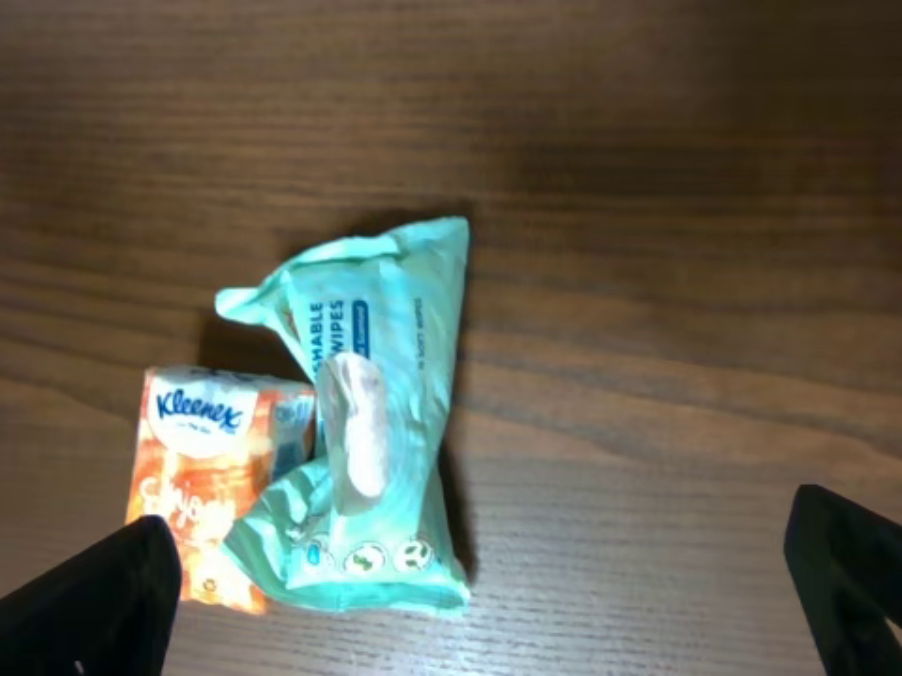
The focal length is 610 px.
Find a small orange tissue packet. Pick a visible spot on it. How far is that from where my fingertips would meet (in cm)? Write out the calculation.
Where the fingertips would meet: pixel (463, 559), depth ≈ 9.5 cm
Small orange tissue packet: pixel (226, 421), depth ≈ 18.9 cm
Ahead = object depth - fingertip depth = 18.9 - 9.5 = 9.4 cm
Right of the fingertips ≈ -7.4 cm
Down from the fingertips ≈ -0.8 cm
Total distance = sqrt(ahead^2 + right^2 + down^2) = sqrt(9.4^2 + (-7.4)^2 + (-0.8)^2) = 12.0 cm
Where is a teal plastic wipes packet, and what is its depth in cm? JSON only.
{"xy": [339, 543], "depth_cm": 16.9}
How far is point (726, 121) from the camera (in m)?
0.202
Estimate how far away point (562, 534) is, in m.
0.204
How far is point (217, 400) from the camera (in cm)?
19.1
